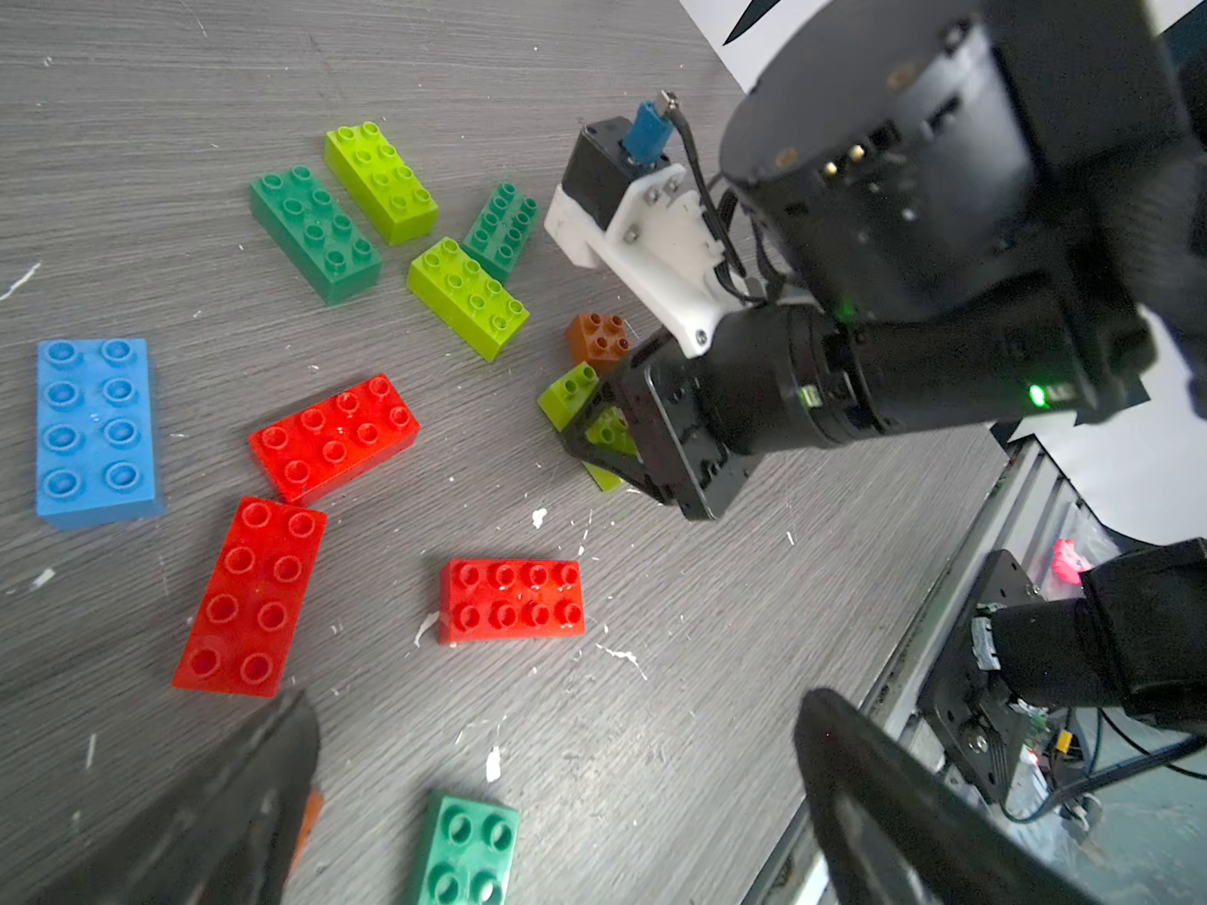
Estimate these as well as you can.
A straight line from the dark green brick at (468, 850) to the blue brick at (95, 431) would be 8 inches long.
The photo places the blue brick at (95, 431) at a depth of 7 inches.
